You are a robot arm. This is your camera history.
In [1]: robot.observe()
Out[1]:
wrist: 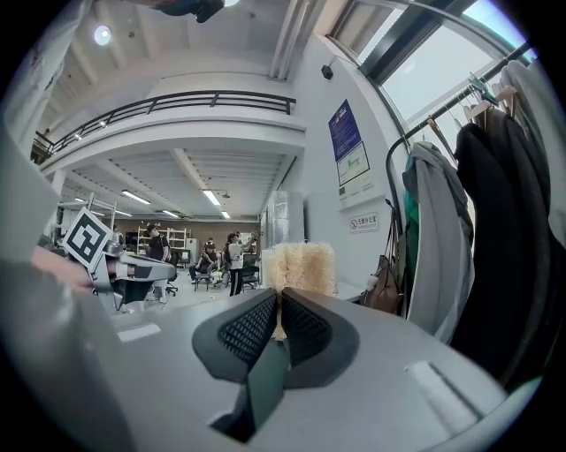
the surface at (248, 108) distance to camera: 1.88 m
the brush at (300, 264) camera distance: 0.11 m
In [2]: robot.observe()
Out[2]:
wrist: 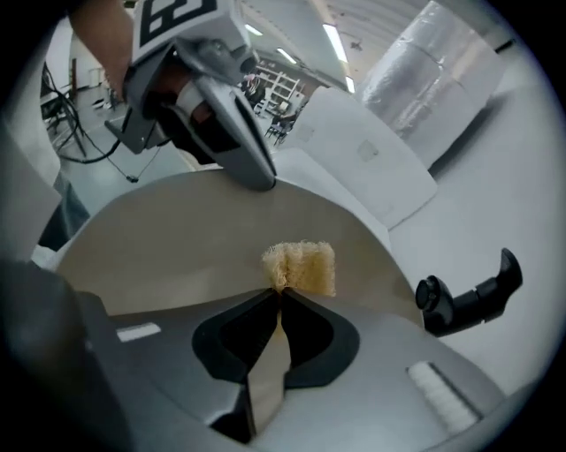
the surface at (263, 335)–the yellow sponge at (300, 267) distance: 0.07 m
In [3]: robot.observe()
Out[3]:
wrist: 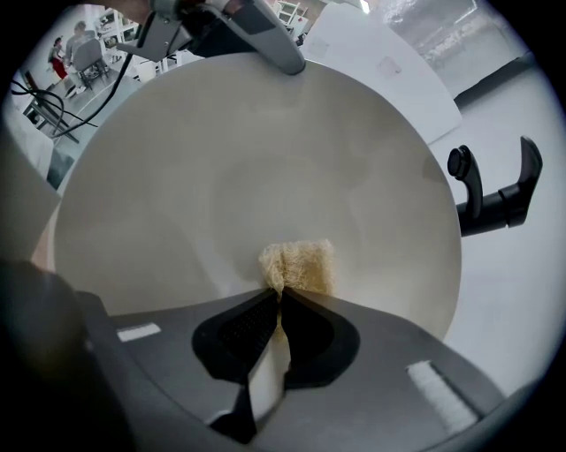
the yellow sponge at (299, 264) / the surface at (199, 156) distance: 0.14 m
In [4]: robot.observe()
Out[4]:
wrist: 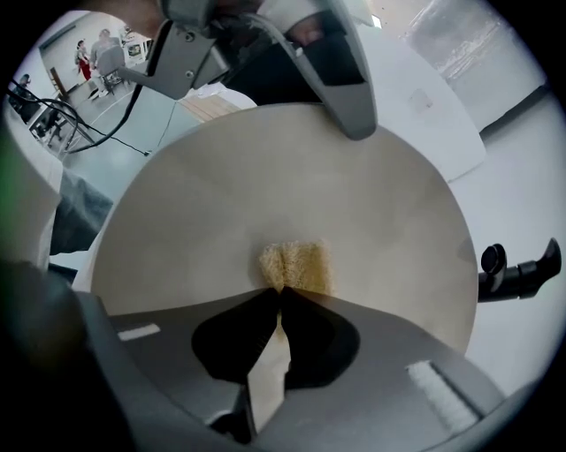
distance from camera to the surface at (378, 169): 0.10 m
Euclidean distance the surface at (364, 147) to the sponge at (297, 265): 0.12 m
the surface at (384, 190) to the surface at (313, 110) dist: 0.09 m
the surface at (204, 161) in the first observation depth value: 2.34 m
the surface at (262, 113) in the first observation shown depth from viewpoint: 1.53 m
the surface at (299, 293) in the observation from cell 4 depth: 0.09 m
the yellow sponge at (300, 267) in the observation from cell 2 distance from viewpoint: 0.12 m
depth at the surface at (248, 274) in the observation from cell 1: 3.55 m
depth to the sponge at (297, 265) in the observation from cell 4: 0.12 m
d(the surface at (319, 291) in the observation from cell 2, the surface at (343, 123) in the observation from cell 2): 0.46 m
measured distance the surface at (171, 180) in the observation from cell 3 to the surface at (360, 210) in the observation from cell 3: 0.19 m
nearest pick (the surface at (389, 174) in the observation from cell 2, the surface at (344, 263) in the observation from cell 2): the surface at (344, 263) in the observation from cell 2
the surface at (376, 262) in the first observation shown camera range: 0.65 m
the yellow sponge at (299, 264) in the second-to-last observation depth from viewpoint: 0.12 m
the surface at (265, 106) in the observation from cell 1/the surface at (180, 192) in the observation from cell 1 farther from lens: the surface at (180, 192) in the observation from cell 1
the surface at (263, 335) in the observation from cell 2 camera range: 0.08 m
